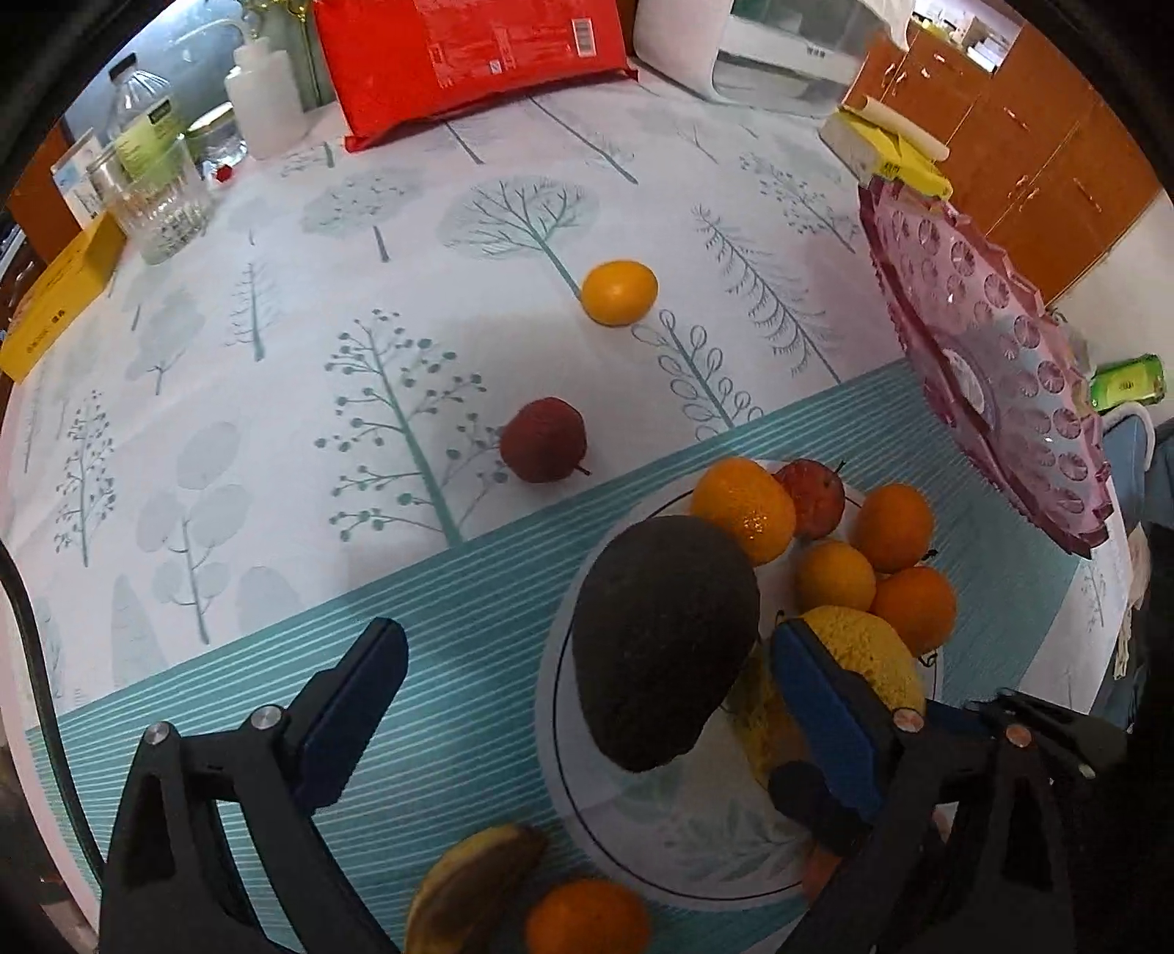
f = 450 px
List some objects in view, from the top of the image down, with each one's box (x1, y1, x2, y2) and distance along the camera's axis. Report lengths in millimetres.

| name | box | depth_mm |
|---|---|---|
| orange fruit | [580, 260, 658, 327] | 181 |
| dark red fruit | [500, 396, 587, 483] | 153 |
| orange fruit | [690, 458, 796, 566] | 144 |
| dark red fruit | [775, 459, 845, 540] | 159 |
| white oval plate | [535, 472, 808, 911] | 138 |
| orange fruit | [850, 484, 934, 573] | 151 |
| dark green avocado | [572, 516, 759, 773] | 115 |
| orange fruit | [795, 540, 877, 613] | 150 |
| orange fruit | [871, 566, 957, 656] | 137 |

